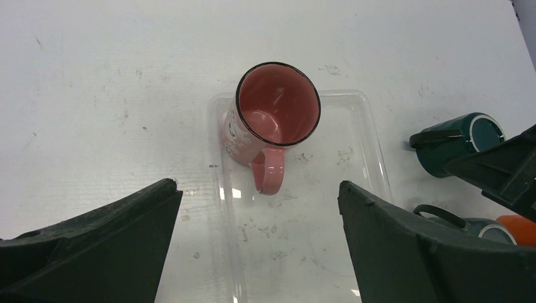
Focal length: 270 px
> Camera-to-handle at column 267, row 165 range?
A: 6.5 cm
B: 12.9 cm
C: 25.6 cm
C
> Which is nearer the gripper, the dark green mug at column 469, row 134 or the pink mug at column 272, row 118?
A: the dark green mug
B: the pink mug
B
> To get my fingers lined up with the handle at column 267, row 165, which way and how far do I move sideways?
Right 0.5 cm.
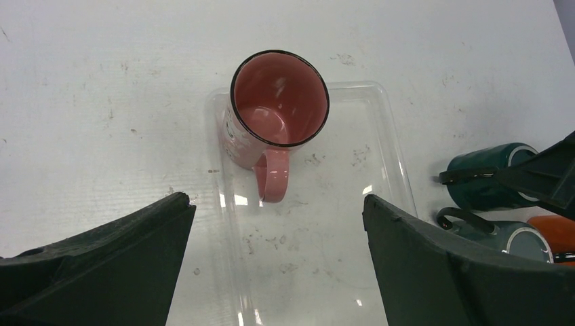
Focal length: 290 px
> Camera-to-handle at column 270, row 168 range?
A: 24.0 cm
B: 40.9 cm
A
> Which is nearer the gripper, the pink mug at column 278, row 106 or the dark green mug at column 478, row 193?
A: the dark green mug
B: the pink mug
B
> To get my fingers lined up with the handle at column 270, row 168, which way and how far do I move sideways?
Left 0.9 cm.
